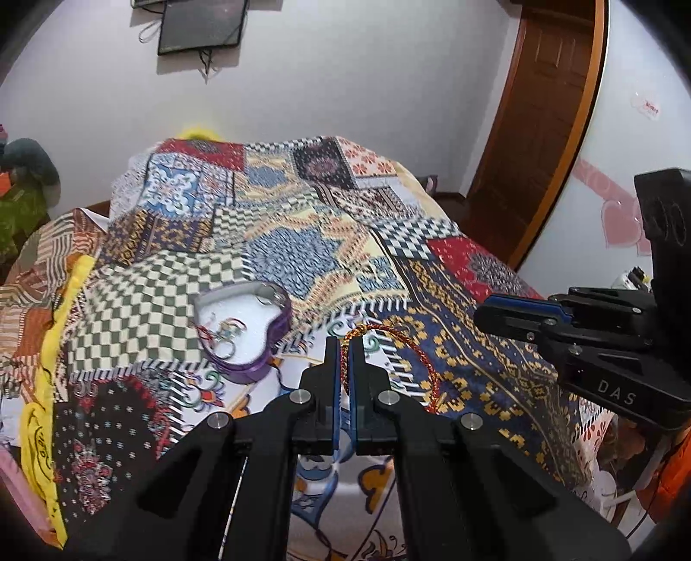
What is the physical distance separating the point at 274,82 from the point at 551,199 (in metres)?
1.45

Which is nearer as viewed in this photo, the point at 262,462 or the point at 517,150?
the point at 262,462

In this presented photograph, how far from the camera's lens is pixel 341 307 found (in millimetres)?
252

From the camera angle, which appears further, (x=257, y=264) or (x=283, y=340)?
(x=257, y=264)

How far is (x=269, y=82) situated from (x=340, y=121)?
479 mm

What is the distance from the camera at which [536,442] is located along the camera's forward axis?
12.6 cm

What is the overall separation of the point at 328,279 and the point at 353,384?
217 millimetres

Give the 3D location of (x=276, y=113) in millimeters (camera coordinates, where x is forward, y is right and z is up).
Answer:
(1163, -368, 862)

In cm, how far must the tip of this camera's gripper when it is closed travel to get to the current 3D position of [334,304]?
13.0

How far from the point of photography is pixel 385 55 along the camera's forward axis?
43.47 inches

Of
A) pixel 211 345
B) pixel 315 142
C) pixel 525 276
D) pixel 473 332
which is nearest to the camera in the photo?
pixel 211 345

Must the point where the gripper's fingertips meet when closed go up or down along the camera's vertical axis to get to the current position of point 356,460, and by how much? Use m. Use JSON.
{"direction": "down", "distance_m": 0.080}

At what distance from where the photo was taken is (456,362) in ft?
0.69

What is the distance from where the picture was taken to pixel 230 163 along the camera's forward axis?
59.3 centimetres

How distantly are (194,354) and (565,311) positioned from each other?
0.31 meters

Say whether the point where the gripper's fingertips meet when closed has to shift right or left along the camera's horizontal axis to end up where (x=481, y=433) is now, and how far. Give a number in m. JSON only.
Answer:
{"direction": "right", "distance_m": 0.039}

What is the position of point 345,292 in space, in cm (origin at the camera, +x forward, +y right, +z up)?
(27.0, -0.1, -1.4)

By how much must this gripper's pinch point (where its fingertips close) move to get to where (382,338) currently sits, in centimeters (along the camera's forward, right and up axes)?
(9.8, 3.2, -1.8)

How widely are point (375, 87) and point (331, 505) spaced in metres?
1.69

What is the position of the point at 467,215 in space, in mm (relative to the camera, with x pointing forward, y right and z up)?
(2053, 1029, 531)

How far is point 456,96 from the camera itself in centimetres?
144.3

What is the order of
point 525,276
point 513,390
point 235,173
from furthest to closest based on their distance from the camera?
point 525,276 → point 235,173 → point 513,390

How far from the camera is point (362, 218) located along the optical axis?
17.47 inches

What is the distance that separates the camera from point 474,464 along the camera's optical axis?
49mm

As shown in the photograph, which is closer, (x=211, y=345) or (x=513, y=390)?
(x=513, y=390)

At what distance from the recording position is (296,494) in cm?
12.0

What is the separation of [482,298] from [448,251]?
10.5 cm
